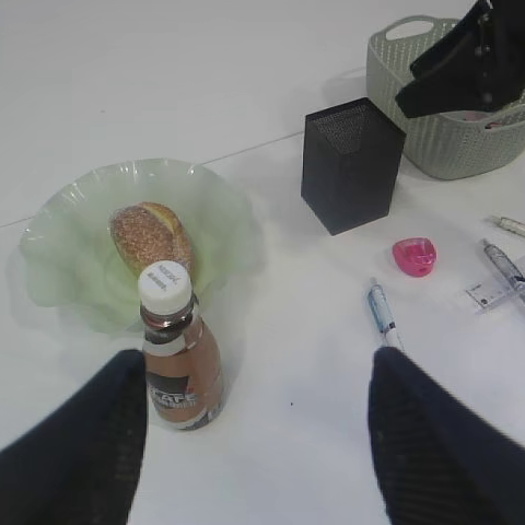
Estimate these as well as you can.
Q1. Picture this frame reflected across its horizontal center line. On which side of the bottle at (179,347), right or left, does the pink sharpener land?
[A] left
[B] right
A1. B

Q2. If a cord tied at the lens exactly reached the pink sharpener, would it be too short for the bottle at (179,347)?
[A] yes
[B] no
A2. B

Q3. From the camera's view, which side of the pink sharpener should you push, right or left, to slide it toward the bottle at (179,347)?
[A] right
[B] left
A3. A

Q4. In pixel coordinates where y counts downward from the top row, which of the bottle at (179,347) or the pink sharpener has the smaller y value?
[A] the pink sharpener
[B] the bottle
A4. A

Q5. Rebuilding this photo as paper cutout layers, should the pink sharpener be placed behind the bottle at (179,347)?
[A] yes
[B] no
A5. A

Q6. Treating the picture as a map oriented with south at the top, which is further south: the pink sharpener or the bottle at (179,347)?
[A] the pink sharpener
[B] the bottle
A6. A

